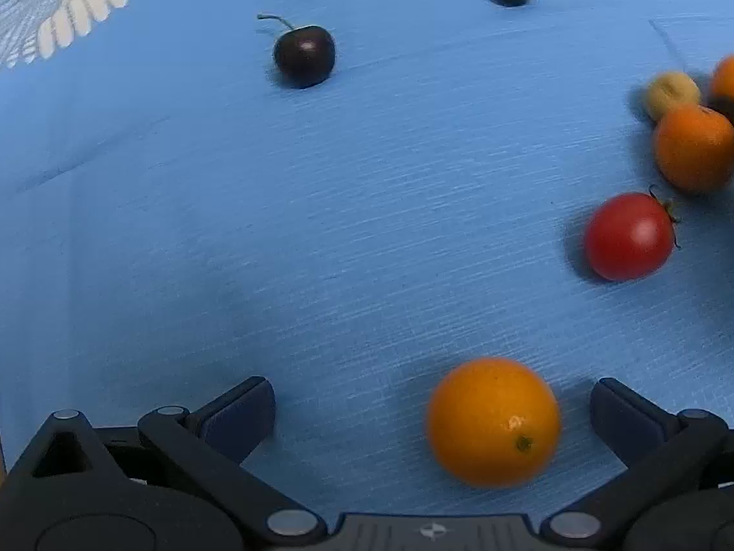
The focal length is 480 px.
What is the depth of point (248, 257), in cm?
16.6
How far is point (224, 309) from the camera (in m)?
0.158
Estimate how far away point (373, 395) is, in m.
0.148
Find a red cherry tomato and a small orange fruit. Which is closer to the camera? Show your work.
Red cherry tomato: pixel (628, 241), depth ≈ 15.1 cm
Small orange fruit: pixel (494, 422), depth ≈ 11.8 cm
Depths: 11.8 < 15.1
Closer to the camera: small orange fruit
